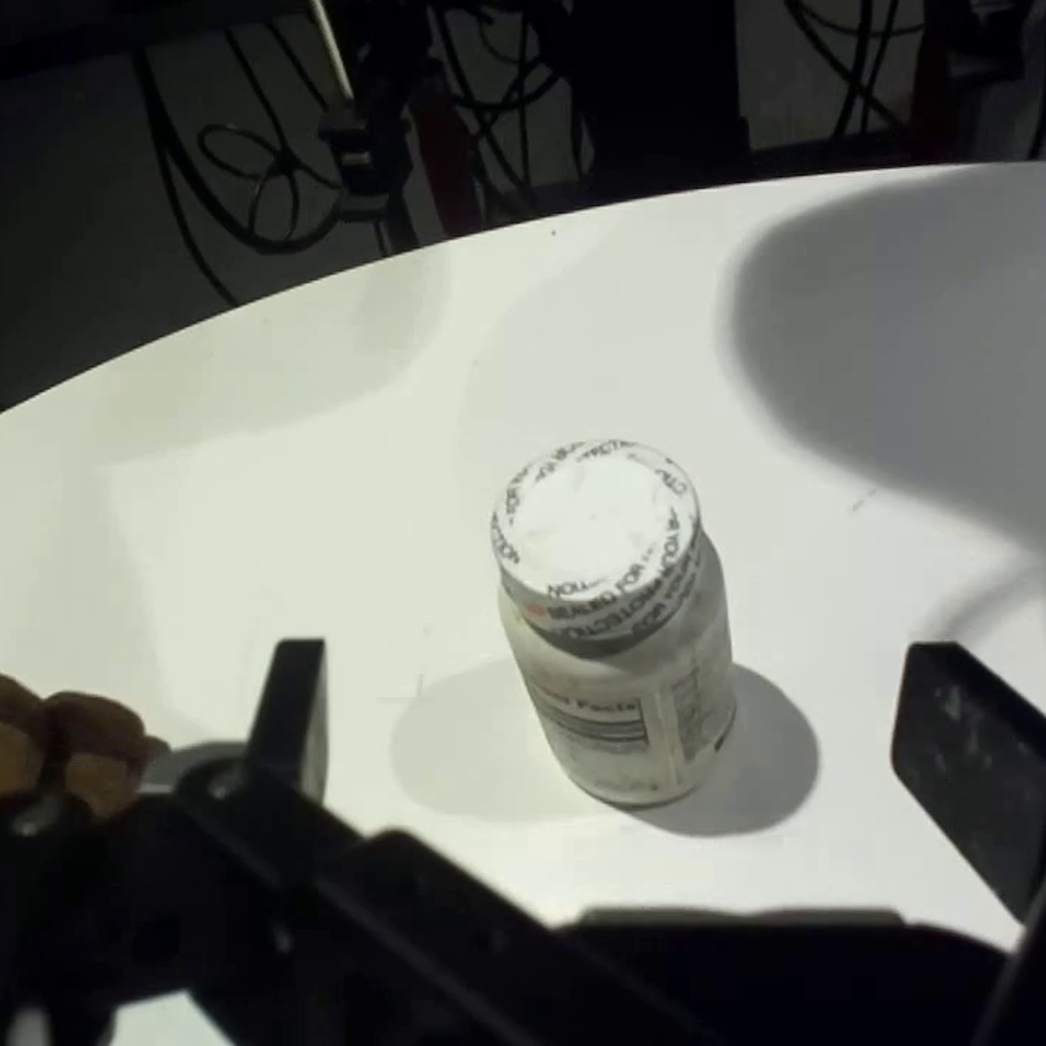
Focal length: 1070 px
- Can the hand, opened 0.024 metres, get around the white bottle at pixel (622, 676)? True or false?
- false
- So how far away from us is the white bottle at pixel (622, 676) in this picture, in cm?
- 20.6 centimetres
